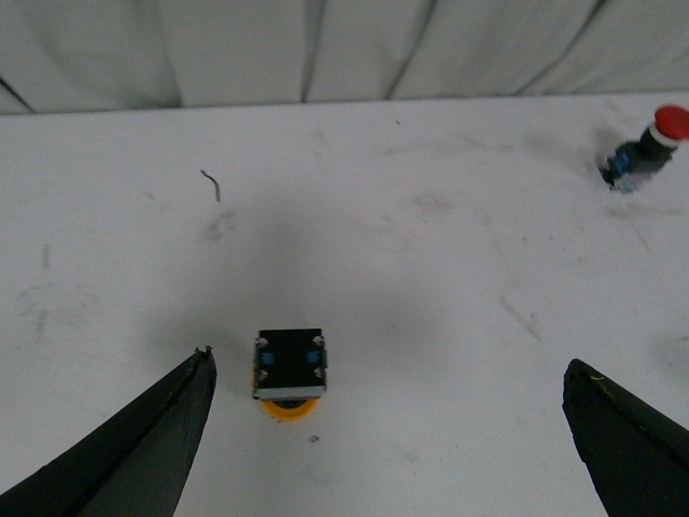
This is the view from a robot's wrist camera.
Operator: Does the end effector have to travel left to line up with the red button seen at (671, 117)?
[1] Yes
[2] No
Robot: [2] No
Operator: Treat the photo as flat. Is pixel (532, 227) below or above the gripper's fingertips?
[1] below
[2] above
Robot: [2] above
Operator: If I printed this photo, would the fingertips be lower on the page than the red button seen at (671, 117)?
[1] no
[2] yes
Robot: [2] yes
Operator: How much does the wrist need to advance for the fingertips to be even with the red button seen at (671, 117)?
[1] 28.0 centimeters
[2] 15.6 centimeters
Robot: [1] 28.0 centimeters
